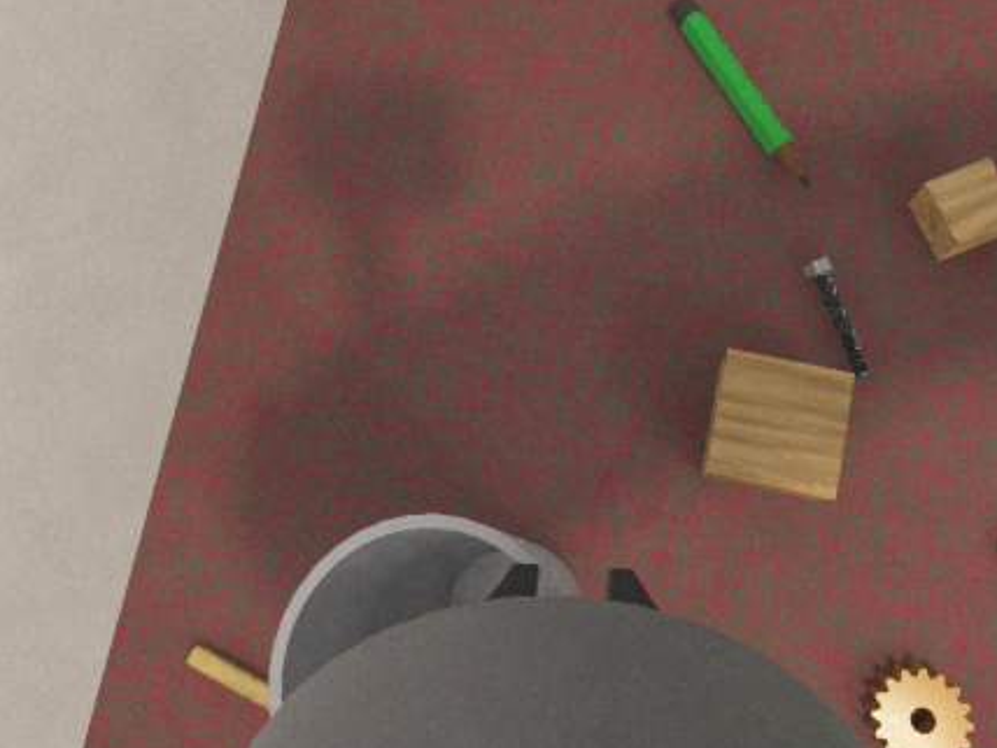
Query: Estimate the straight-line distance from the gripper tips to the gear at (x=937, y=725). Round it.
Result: The gap between the jaw tips and the gear at (x=937, y=725) is about 17 centimetres.
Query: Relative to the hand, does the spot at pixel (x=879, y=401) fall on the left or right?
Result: Relative to the end effector, the spot at pixel (x=879, y=401) falls on the right.
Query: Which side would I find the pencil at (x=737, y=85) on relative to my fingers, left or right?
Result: Relative to my fingers, the pencil at (x=737, y=85) is on my right.
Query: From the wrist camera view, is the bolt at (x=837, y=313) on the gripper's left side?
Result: No.
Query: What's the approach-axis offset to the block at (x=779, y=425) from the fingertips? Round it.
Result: The gripper's remaining advance to be level with the block at (x=779, y=425) is 10 centimetres.
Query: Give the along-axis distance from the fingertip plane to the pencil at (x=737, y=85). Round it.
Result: The along-axis distance from the fingertips to the pencil at (x=737, y=85) works out to 18 centimetres.
